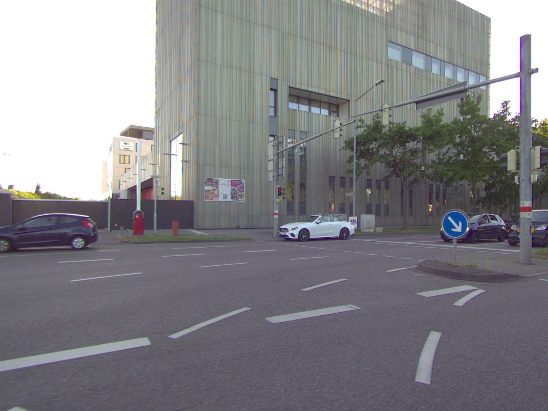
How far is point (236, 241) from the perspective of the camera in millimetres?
17339

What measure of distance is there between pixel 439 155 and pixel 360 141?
40.6 feet

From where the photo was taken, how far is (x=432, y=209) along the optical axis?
40774 millimetres

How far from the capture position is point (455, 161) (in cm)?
3347

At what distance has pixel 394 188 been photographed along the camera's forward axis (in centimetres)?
3754

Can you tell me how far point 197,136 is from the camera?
2676cm

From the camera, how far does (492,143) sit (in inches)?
1207

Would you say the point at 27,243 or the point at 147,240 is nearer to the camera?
the point at 27,243

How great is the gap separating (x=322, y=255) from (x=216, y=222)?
17713 millimetres

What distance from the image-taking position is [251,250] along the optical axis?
13.0 m

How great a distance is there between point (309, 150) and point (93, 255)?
77.6ft

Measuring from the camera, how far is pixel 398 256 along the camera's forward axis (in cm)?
1046

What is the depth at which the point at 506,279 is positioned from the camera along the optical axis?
7.22 metres

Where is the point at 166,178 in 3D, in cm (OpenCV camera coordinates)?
(-1098, -261, 3523)

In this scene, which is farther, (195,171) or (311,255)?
(195,171)

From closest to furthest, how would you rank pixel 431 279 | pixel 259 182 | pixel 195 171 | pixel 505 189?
pixel 431 279 → pixel 195 171 → pixel 259 182 → pixel 505 189

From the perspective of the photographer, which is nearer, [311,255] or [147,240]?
[311,255]

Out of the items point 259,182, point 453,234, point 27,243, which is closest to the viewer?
point 453,234

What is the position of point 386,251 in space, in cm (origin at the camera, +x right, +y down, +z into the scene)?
(404, 157, 1223)

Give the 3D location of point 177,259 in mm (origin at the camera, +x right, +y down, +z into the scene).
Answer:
(-2828, 1526, 10178)

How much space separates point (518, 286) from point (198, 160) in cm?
2331

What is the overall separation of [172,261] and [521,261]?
9.78 meters

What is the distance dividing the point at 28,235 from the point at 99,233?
245 centimetres
